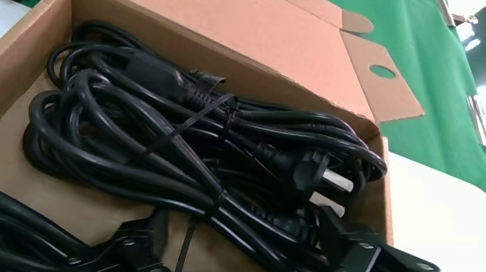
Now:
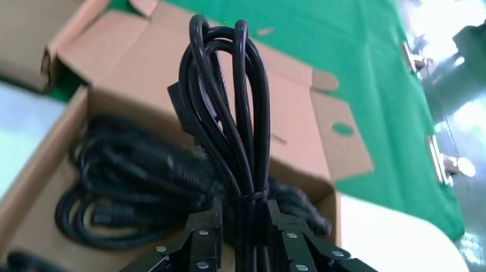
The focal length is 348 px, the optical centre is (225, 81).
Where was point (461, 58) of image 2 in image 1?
[477, 40]
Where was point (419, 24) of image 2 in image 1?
hidden
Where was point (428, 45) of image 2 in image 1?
hidden
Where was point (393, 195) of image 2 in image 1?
[434, 154]
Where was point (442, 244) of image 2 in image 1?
out of view
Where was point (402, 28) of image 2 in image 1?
out of view
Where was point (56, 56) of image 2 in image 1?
out of view
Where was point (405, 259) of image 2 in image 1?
[451, 225]
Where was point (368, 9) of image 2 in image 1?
out of view
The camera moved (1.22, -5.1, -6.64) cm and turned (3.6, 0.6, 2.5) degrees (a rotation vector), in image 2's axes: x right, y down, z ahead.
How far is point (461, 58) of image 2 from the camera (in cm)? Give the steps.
Same point in image 1: (477, 40)
Lens distortion: small
Without the rotation = (477, 40) rotated by (-3.6, -0.6, -2.5) degrees = (468, 52)
Parallax in x = 468 - 461 = 7 px, too small to triangulate
Depth ≈ 257.3 cm
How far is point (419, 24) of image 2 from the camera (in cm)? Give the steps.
Same point in image 1: hidden, so can't triangulate
Depth ≈ 269.8 cm
